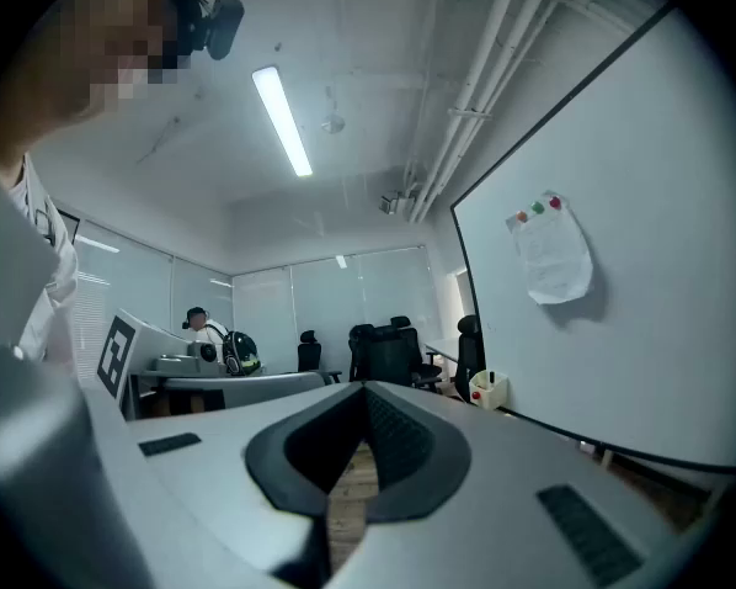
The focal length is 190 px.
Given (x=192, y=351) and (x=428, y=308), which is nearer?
(x=192, y=351)

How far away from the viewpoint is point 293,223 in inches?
118.87

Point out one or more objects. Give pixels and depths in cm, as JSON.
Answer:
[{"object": "holder", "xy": [490, 388], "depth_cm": 57.7}, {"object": "person", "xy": [196, 319], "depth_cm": 137.5}]

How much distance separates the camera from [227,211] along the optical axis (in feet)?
9.349

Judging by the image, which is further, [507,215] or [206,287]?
[206,287]

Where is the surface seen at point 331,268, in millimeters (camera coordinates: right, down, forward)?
(-598, -438, 3012)

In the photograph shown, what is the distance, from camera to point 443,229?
283.9 cm

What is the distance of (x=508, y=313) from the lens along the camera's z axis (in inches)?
22.21

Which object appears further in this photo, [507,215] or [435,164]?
[435,164]

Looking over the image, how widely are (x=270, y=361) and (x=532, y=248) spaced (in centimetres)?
339.7

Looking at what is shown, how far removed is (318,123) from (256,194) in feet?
5.623

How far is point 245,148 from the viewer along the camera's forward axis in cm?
183.9

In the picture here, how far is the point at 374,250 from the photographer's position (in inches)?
120.47

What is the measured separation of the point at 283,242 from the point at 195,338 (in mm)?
2152

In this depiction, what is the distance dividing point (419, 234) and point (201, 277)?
142.92 inches

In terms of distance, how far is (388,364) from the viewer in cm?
209.5

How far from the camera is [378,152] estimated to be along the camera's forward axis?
2423 millimetres

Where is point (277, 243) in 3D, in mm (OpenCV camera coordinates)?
(-1577, -897, 2987)
